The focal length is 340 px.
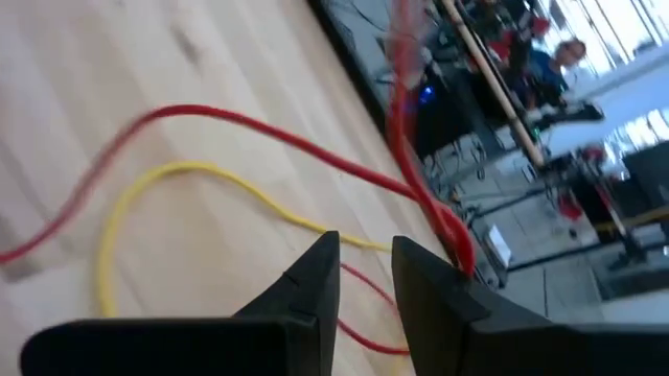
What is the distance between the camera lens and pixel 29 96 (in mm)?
148

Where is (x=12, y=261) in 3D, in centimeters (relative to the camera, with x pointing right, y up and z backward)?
(-11.8, -2.6, -12.2)

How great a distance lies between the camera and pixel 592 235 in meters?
2.188

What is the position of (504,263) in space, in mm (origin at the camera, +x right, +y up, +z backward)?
(1265, -558, -2528)

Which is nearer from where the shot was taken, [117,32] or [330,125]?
[117,32]

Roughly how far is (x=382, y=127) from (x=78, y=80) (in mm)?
311

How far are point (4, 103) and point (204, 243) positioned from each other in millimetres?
102

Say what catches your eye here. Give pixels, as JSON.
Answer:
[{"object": "red strand", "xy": [315, 153]}]

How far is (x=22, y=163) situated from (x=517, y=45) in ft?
9.767

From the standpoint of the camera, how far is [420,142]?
245.5 centimetres

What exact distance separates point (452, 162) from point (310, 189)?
2583mm

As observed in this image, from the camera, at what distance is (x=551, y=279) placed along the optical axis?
3.467 metres

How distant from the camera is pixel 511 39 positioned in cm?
249.6

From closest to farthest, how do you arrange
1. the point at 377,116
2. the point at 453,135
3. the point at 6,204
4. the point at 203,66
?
the point at 6,204 < the point at 203,66 < the point at 377,116 < the point at 453,135

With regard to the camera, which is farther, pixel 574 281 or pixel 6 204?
pixel 574 281

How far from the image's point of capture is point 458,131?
7.613ft

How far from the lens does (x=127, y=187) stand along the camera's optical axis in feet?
0.534

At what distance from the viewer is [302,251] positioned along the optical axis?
0.768ft
